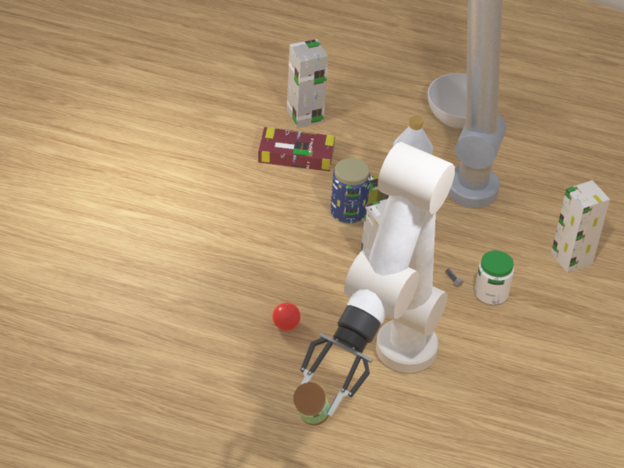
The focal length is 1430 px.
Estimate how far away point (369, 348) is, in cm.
304.8
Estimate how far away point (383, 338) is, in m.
3.02
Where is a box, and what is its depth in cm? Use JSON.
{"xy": [579, 225], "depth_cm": 313.1}
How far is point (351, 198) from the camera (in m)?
3.25
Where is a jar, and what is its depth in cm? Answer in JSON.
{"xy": [494, 277], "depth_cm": 309.4}
